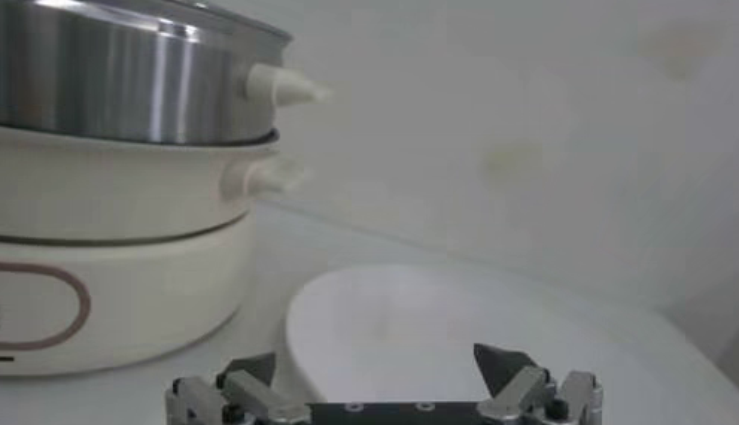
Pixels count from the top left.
the depth at the spot at 66,199?
Answer:
249 mm.
between the spot at 152,18 and the spot at 319,120 which is further from camera
Answer:
The spot at 319,120.
How far does the spot at 447,175 lie from the point of view of this shot?
Answer:
683 mm.
